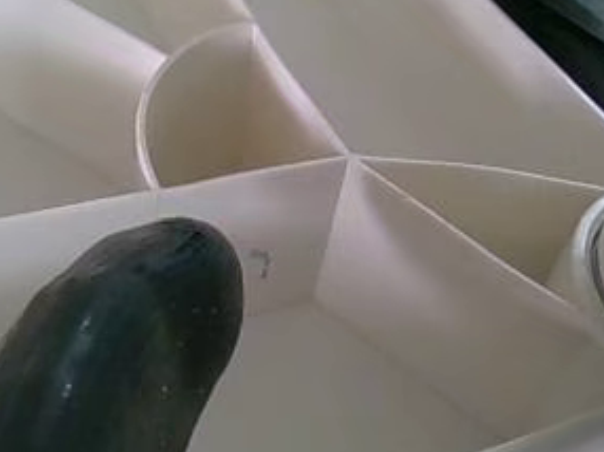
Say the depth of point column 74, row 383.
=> 0.066 meters.
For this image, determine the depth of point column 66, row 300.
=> 0.073 meters.
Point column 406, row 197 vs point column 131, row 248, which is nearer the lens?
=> Point column 131, row 248.
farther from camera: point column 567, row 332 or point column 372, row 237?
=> Point column 372, row 237.
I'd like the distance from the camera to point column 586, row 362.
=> 0.124 meters.
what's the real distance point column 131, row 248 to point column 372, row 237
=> 0.069 meters.
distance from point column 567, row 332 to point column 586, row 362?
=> 0.006 meters.
